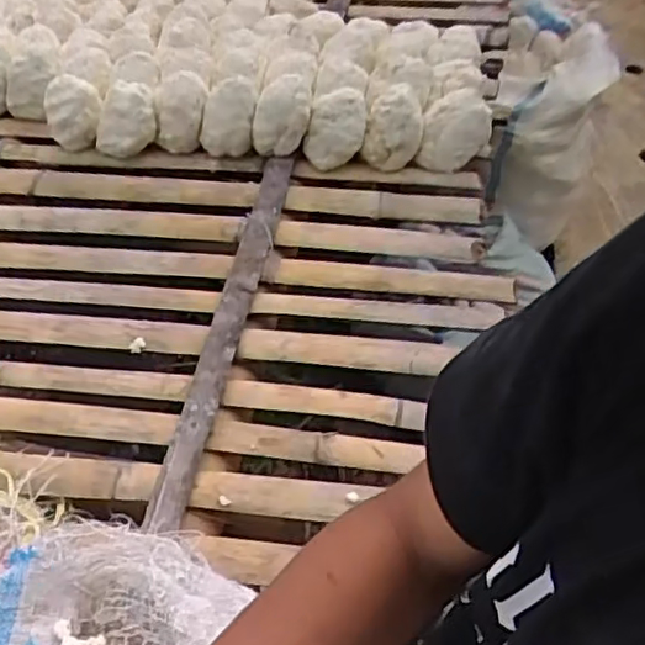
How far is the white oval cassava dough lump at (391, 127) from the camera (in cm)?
97.5
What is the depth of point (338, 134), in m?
0.94
